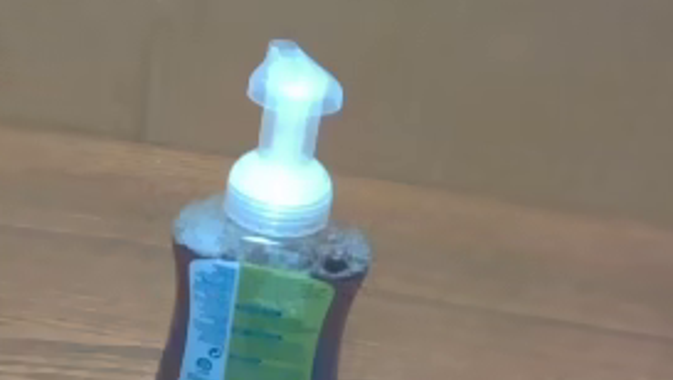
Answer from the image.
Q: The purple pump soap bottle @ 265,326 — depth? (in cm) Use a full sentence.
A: The distance between the lens and the purple pump soap bottle @ 265,326 is 32.5 centimeters.
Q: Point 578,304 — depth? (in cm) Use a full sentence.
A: The distance between the lens and point 578,304 is 52.4 centimeters.
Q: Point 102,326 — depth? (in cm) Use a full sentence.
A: The distance between the lens and point 102,326 is 40.7 centimeters.
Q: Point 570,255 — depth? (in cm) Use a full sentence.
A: The distance between the lens and point 570,255 is 58.3 centimeters.
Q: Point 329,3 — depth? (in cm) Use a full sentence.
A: The distance between the lens and point 329,3 is 58.2 centimeters.
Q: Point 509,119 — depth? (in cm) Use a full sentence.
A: The distance between the lens and point 509,119 is 62.6 centimeters.
